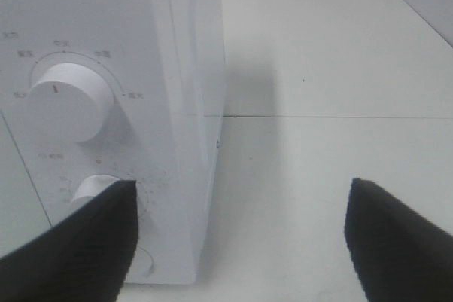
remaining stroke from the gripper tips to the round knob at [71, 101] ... 6.7 centimeters
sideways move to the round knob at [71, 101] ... left: 7.8 centimeters
